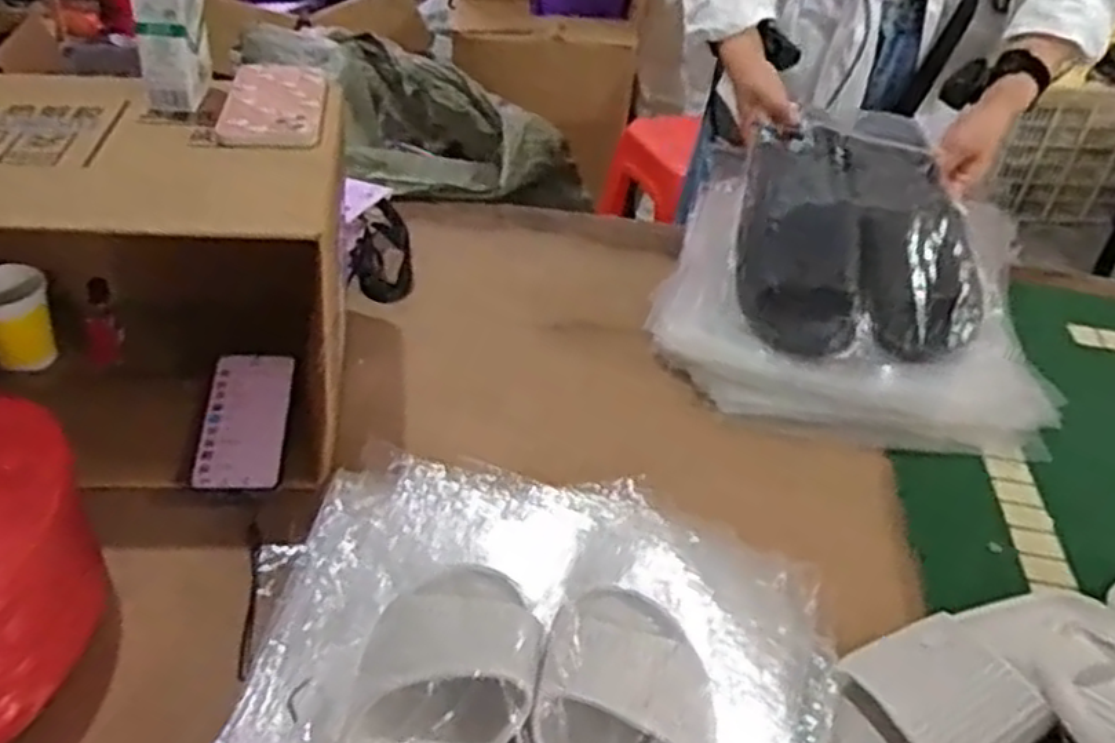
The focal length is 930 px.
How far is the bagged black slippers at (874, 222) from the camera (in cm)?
97.9
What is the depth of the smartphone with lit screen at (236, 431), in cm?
80.8
